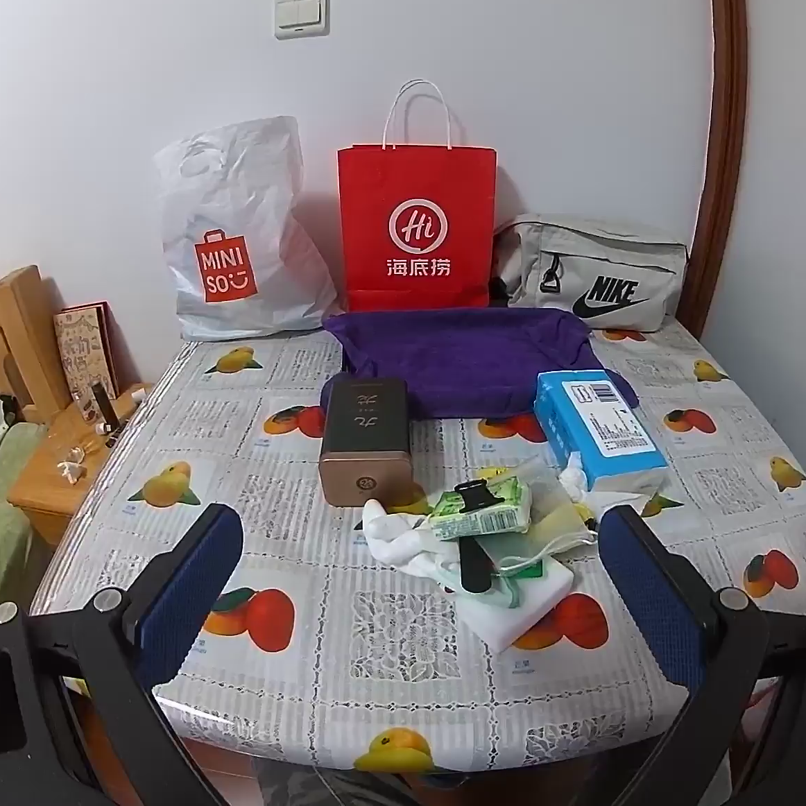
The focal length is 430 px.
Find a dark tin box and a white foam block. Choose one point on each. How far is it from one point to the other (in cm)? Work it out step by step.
Dark tin box: pixel (363, 439), depth: about 37.0 cm
White foam block: pixel (503, 622), depth: about 26.2 cm
Gap across the image: about 16.0 cm
Depth gap = 37.0 - 26.2 = 10.8 cm
Straight-line distance = sqrt(gap across the image^2 + depth gap^2) = sqrt(16.0^2 + 10.8^2) = 19.3 cm
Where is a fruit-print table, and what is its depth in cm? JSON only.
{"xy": [360, 654], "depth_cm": 26.5}
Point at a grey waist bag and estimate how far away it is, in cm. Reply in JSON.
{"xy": [599, 276], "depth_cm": 63.1}
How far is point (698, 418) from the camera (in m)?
0.494
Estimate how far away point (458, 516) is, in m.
0.303
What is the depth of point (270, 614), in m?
0.285
